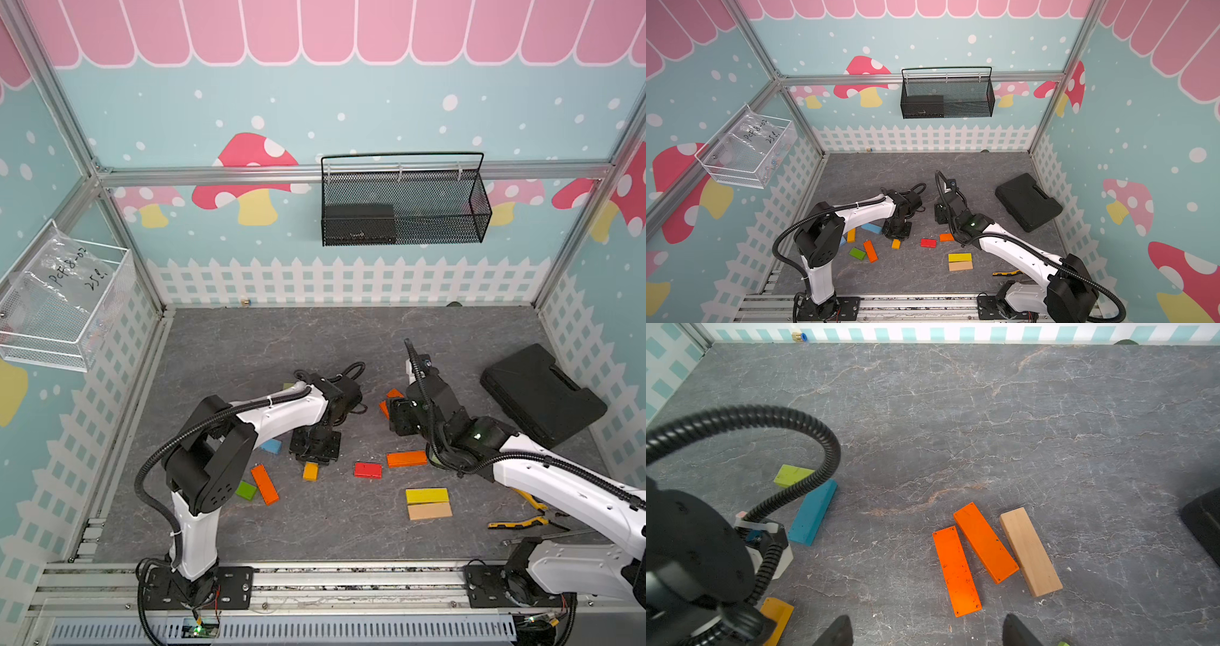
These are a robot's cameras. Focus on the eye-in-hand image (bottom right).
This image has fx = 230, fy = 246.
* **fingertip-to-tan block at pixel (1029, 551) distance (millimetres):** 194
